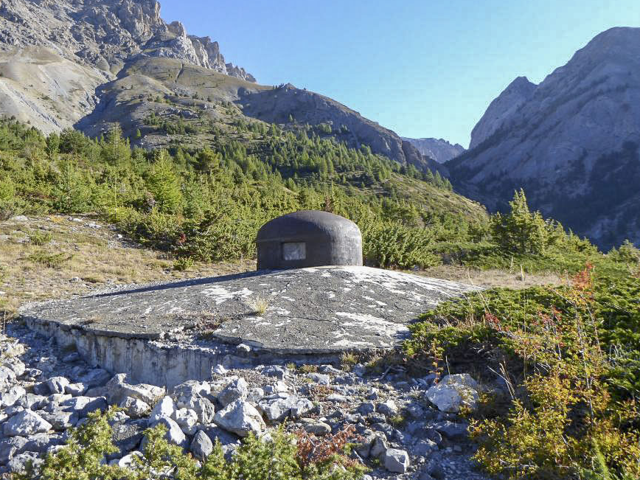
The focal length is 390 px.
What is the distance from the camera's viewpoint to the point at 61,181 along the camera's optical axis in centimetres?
2256

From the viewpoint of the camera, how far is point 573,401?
3155 millimetres

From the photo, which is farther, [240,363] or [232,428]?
[240,363]

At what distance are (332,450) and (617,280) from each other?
21.0 feet

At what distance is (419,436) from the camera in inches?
144

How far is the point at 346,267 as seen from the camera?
35.3ft

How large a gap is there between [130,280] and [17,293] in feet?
11.8

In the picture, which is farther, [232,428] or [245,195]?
[245,195]

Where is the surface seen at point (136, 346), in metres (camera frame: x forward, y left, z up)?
(6.08, 2.92, -1.70)

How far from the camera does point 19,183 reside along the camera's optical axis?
22.7 meters

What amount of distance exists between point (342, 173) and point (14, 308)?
7348cm

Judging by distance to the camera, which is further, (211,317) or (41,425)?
(211,317)

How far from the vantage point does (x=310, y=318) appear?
22.6 feet

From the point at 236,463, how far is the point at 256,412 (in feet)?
3.27

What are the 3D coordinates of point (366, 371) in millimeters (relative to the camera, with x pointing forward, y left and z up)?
(5073, -590, -1696)

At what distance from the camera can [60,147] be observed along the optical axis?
135 feet

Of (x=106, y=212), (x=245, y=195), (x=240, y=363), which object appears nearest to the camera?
(x=240, y=363)

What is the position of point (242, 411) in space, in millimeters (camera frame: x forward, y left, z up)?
(3600, 727, -1594)

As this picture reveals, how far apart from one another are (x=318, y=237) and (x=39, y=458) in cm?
841

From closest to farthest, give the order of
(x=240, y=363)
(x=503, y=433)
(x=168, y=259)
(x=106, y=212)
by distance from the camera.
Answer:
(x=503, y=433) < (x=240, y=363) < (x=168, y=259) < (x=106, y=212)

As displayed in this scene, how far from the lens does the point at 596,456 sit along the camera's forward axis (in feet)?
8.57

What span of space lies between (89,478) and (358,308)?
18.0ft

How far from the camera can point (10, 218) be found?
1787 centimetres
